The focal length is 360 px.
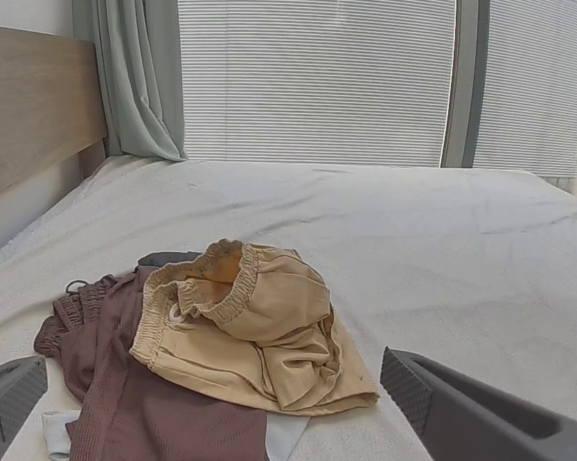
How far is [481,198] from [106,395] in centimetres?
127.4

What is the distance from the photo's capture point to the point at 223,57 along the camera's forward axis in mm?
1392

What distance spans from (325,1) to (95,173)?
3.907ft

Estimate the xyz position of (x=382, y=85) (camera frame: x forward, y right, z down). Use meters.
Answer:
(1.564, 0.444, -0.642)

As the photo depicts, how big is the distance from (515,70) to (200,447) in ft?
6.421

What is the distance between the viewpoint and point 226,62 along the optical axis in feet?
4.605

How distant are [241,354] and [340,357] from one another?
0.128 m

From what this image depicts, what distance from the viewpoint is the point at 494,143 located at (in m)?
1.661

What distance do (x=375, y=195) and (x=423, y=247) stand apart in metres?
0.358

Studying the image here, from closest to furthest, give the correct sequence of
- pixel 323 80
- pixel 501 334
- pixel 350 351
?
pixel 350 351
pixel 501 334
pixel 323 80

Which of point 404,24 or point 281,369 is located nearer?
point 281,369

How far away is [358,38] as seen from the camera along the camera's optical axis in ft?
4.797

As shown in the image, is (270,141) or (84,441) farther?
(270,141)

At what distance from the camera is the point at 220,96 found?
145.3 centimetres

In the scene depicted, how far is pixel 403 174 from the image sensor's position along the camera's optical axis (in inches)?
57.01

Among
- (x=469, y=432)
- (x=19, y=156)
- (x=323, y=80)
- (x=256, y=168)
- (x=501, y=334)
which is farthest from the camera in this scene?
(x=323, y=80)

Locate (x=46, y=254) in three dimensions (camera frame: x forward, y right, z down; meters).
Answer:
(0.608, -0.472, 0.060)

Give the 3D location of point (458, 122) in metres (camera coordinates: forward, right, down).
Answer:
(1.627, 0.822, -0.486)

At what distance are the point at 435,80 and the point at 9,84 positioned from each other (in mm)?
1713

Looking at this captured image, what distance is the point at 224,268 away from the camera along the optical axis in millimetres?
506

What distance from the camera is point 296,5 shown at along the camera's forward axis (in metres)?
1.358

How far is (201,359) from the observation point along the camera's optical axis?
39.9 cm

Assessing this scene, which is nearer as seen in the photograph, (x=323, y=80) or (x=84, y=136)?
(x=84, y=136)
